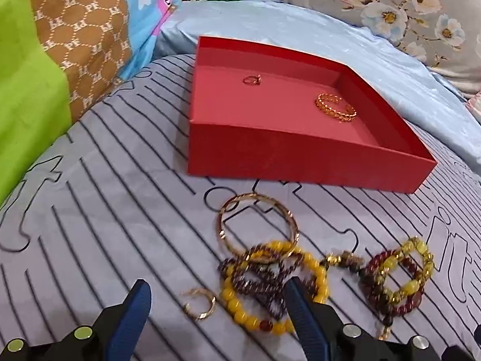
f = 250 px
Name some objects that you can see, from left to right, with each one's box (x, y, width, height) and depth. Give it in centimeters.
1. red box: [188, 36, 248, 157]; 25.8 cm
2. small gold ring: [216, 192, 84, 72]; 16.5 cm
3. small gold ring: [243, 75, 18, 10]; 31.4 cm
4. gold bangle: [315, 93, 42, 29]; 29.8 cm

